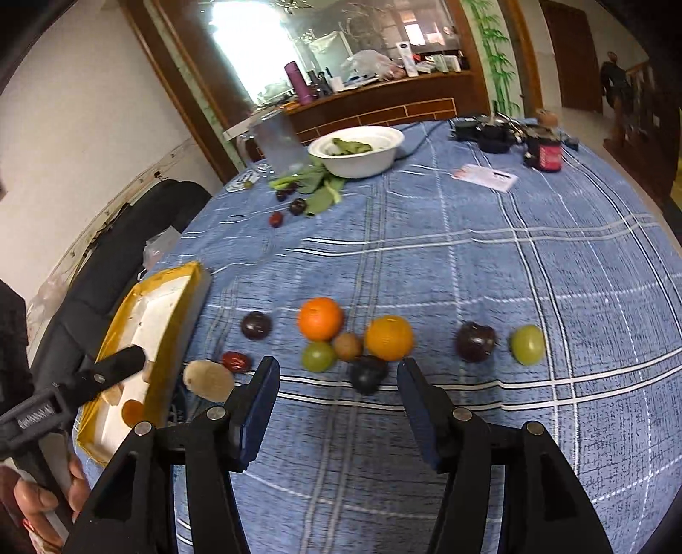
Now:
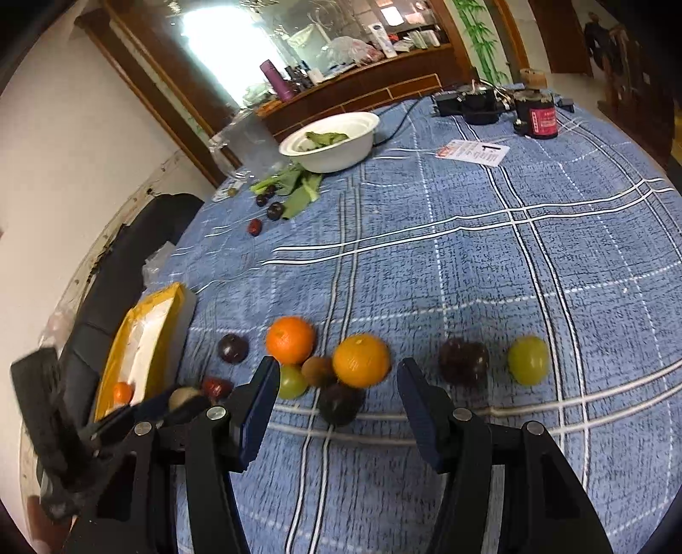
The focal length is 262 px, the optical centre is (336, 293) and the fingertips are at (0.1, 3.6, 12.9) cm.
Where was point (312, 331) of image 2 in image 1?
[340, 313]
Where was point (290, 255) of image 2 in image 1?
[317, 246]
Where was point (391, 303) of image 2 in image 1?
[412, 294]
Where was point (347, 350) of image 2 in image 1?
[378, 326]
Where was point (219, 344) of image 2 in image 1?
[242, 320]
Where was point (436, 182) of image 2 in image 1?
[452, 199]
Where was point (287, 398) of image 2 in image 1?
[312, 371]
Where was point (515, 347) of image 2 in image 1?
[516, 335]
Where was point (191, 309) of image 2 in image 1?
[206, 288]
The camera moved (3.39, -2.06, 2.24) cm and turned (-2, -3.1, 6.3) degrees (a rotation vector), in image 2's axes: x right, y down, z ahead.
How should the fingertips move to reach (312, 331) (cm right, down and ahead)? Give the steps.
In image 1: (340, 313)
Lens distortion: small
With the camera's turn undone = (340, 313) rotated by (2, 3.1, -6.3) degrees = (356, 303)
Parallax in x = 356 − 312 = 44 px
Pixels from centre = 356 − 336 = 20 px
Depth = (focal length × move right − pixels from centre × move ahead) / parallax = (262 × 3.39 − 20 × 2.24) / 44 = (888.18 − 44.8) / 44 = 843.38 / 44 = 19.2 cm
Right of the camera = (x − centre x) × depth / focal length = (312 − 336) × 19.2 / 262 = -1.8 cm
Down from the camera = (y − centre y) × depth / focal length = (331 − 293) × 19.2 / 262 = 2.8 cm
Offset = (right, down, depth) − fingertips = (-1.8, 2.8, 19.2) − (0.1, 3.6, 12.9) = (-1.9, -0.8, 6.3) cm
Between the fingers? no
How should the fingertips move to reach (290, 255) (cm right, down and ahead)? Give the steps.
In image 1: (317, 246)
Lens distortion: small
With the camera's turn undone = (317, 246) rotated by (2, 3.1, -6.3) degrees = (326, 238)
Parallax in x = 326 − 290 = 36 px
Pixels from centre = 326 − 336 = -10 px
Depth = (focal length × move right − pixels from centre × move ahead) / parallax = (262 × 3.39 − (-10) × 2.24) / 36 = (888.18 − (-22.4)) / 36 = 910.58 / 36 = 25.3 cm
Right of the camera = (x − centre x) × depth / focal length = (290 − 336) × 25.3 / 262 = -4.4 cm
Down from the camera = (y − centre y) × depth / focal length = (255 − 293) × 25.3 / 262 = -3.7 cm
Offset = (right, down, depth) − fingertips = (-4.4, -3.7, 25.3) − (0.1, 3.6, 12.9) = (-4.5, -7.3, 12.4) cm
Between the fingers? no
